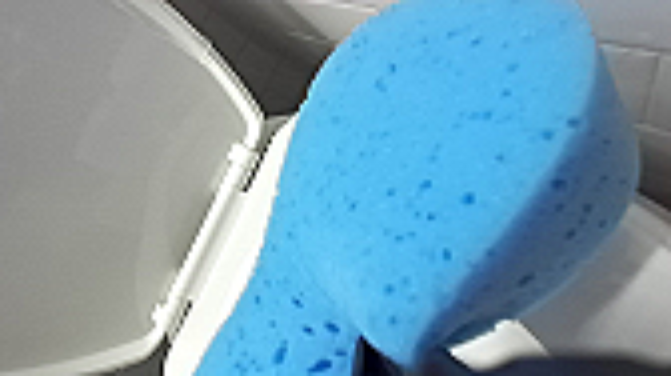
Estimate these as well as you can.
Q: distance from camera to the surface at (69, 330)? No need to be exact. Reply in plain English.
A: About 32 centimeters.
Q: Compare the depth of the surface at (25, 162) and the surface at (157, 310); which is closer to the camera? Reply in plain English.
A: The surface at (25, 162), I think.
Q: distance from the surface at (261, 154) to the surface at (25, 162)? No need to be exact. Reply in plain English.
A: It's about 19 centimeters.
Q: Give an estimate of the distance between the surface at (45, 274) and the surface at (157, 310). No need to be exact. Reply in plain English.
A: Around 11 centimeters, point to point.
